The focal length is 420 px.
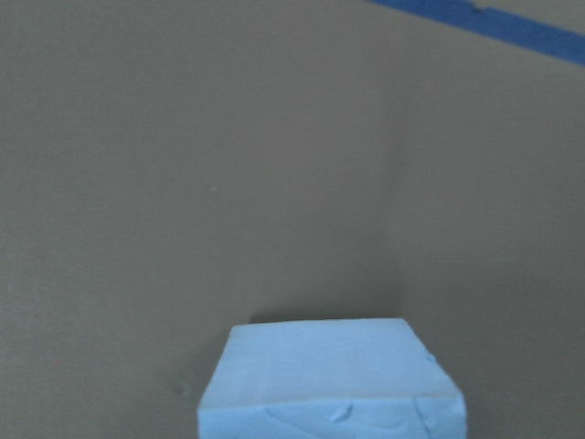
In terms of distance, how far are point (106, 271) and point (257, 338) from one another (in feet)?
0.227

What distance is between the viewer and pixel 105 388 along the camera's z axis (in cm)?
17.0

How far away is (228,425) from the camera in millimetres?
101

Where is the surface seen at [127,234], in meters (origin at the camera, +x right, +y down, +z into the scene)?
(-0.064, 0.005, 0.164)

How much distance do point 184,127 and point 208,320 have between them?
0.075 m

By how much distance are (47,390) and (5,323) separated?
1.25 inches

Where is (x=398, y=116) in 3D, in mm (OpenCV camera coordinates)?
(39, -39, 157)

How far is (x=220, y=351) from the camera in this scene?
167 mm

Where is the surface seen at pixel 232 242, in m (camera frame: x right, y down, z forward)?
(-0.023, 0.008, 0.163)

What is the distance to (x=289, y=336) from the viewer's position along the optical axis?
13.9 centimetres

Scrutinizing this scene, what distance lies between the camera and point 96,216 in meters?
0.163

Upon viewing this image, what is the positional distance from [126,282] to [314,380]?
9.1cm

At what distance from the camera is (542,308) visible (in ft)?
0.533

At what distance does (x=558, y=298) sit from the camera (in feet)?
0.532

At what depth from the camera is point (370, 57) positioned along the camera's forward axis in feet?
0.510

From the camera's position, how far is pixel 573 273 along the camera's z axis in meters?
0.161

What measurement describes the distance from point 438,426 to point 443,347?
69mm

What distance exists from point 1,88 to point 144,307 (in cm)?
10.0
